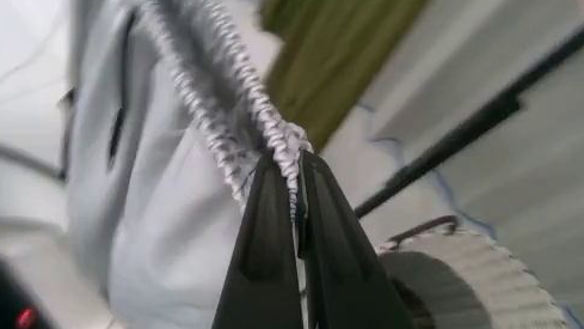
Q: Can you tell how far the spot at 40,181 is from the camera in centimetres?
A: About 95.1 cm
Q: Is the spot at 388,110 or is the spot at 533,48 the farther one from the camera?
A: The spot at 388,110
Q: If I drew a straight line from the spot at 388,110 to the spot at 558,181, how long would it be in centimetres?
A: About 53.3 cm
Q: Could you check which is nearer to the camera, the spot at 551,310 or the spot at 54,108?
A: The spot at 551,310
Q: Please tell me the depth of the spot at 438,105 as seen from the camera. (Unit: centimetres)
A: About 126.0 cm
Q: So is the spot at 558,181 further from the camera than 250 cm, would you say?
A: No
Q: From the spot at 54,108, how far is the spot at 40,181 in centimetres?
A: About 23.0 cm
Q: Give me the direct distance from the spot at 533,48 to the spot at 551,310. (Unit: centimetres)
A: About 62.8 cm
